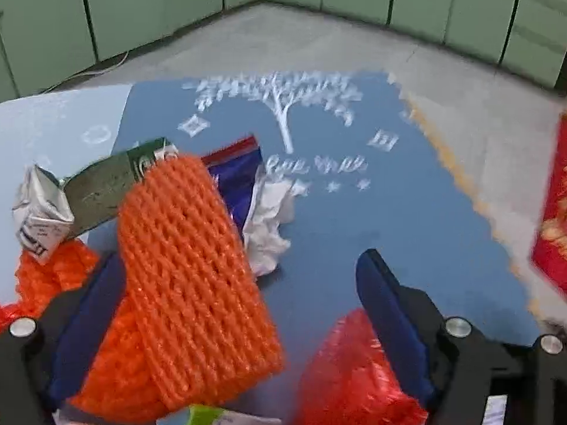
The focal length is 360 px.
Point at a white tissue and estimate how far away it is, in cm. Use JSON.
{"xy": [273, 199], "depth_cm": 23.5}
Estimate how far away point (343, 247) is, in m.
0.245
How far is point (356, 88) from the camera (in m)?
0.413
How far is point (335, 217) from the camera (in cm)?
26.7
